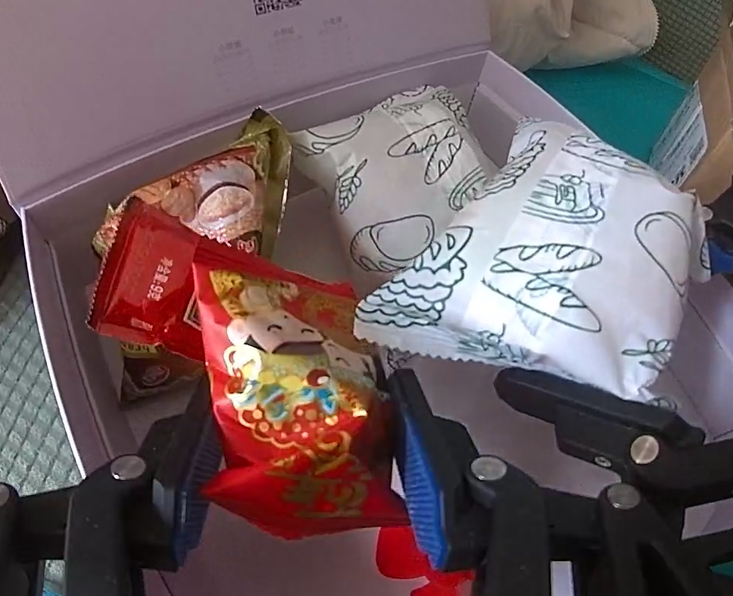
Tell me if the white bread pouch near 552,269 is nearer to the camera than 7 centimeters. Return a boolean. false
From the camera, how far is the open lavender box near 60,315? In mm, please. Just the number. 121
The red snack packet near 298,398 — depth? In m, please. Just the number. 0.09
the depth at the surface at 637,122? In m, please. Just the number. 0.29
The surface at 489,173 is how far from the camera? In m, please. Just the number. 0.17
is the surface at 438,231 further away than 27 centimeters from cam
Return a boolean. false
